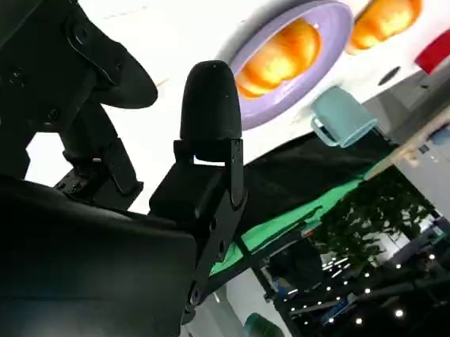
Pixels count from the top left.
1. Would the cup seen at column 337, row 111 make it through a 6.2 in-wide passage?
yes
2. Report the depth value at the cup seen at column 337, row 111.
approximately 21.8 in
